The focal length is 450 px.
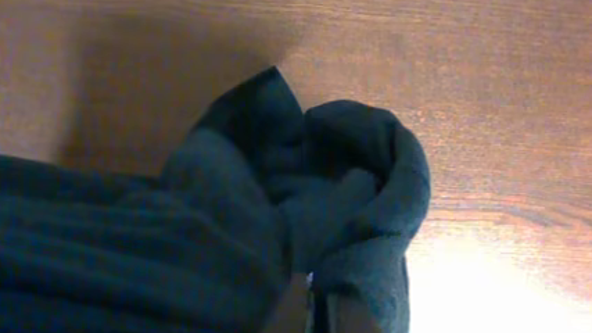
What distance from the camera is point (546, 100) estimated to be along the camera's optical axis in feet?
1.32

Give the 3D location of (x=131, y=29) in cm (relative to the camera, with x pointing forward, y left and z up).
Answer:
(38.6, 14.1, 11.8)

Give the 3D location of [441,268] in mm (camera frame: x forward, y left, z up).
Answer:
(388, -126, -87)

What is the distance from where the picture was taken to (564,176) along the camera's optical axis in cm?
39.9

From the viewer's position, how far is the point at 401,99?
39.5cm

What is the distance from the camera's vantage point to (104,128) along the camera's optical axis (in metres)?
0.38

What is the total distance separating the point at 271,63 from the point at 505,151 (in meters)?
0.23

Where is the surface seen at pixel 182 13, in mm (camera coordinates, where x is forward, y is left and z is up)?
(389, 99, 134)

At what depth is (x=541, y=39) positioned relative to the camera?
405 mm

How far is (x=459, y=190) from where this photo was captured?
39.3 cm

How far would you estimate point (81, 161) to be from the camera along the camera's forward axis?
0.38 meters

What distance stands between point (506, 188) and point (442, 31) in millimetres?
153

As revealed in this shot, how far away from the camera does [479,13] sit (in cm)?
40.4

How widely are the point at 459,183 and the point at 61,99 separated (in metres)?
0.35

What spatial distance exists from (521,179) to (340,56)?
198 mm

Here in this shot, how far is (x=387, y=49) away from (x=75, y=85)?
270 mm

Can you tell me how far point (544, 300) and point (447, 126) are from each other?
0.17m

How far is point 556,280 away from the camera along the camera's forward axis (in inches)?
15.46
